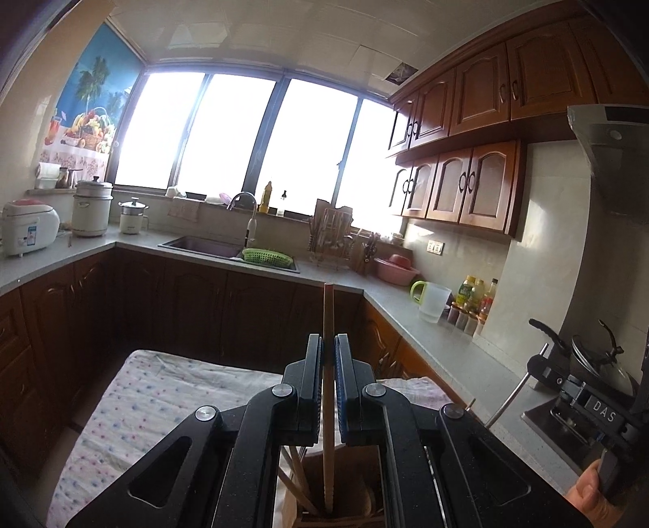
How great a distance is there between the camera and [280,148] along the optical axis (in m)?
1.727

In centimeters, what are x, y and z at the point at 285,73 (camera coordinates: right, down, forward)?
(-34.9, -166.7, 151.2)

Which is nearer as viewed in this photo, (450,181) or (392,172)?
(450,181)

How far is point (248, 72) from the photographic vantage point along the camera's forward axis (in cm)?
144.9

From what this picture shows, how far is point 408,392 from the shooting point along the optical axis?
56.9 centimetres

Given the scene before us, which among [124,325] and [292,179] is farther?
[292,179]

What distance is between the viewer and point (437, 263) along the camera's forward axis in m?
1.602

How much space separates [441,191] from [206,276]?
1.325 m

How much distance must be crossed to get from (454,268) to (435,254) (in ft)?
0.803

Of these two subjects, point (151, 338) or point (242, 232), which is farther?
point (242, 232)

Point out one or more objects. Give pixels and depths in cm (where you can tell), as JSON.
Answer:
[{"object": "wooden utensil holder", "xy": [308, 510]}, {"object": "dotted white cloth", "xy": [134, 410], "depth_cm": 28.7}, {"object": "stove", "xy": [549, 428]}, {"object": "wooden chopstick", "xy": [327, 317]}, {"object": "sink", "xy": [203, 246]}, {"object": "green basket", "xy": [266, 256], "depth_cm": 130.6}]

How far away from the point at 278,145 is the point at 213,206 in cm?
68.6

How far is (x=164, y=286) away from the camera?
3.627 ft

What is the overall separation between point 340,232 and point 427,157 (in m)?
0.763

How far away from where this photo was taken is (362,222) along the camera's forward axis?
1.987 metres

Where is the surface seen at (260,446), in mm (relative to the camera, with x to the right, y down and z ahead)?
(-16, 40, 48)

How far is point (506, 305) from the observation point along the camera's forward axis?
0.774m

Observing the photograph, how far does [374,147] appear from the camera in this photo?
1857 mm
